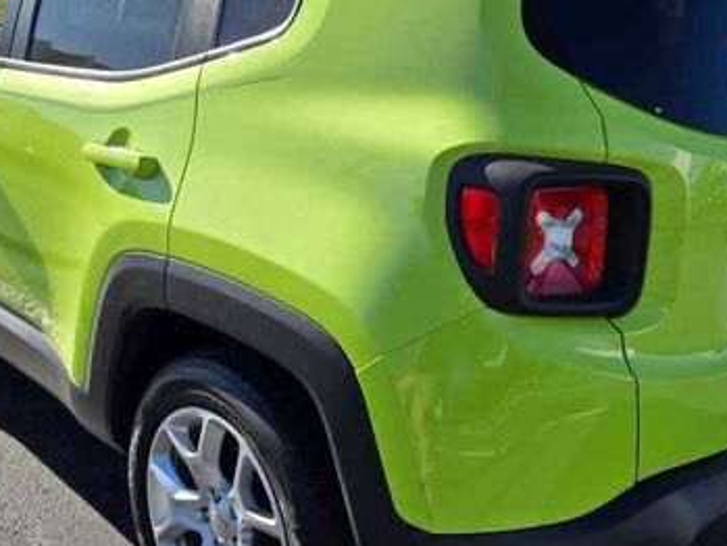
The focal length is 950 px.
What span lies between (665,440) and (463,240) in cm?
53

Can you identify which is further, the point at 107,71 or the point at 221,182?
the point at 107,71

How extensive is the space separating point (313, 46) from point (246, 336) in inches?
23.3

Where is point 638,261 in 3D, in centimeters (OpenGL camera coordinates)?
(48, 2, -166)

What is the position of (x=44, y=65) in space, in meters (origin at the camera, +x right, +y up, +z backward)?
(-0.90, 0.59, -2.69)

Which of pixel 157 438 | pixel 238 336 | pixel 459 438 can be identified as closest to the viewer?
pixel 459 438

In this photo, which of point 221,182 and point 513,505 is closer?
point 513,505

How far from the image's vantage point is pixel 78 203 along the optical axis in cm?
242

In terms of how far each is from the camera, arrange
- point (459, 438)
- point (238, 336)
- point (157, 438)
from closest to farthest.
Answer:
point (459, 438) → point (238, 336) → point (157, 438)

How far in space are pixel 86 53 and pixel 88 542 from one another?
1.42m

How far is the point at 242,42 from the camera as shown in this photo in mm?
2049

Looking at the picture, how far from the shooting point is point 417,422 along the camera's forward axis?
1.66m

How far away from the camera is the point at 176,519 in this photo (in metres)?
2.32

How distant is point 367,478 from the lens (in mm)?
1749

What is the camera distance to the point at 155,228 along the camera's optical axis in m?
2.14

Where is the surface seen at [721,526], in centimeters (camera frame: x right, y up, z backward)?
(66, -47, -176)

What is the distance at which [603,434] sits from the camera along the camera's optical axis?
1643 mm

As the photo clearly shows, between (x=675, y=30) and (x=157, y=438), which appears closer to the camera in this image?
(x=675, y=30)

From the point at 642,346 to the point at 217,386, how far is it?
0.89 m

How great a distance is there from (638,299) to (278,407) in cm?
76

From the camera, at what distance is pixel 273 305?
1848 mm

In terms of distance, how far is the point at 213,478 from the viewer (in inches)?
86.0

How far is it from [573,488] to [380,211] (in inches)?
23.2
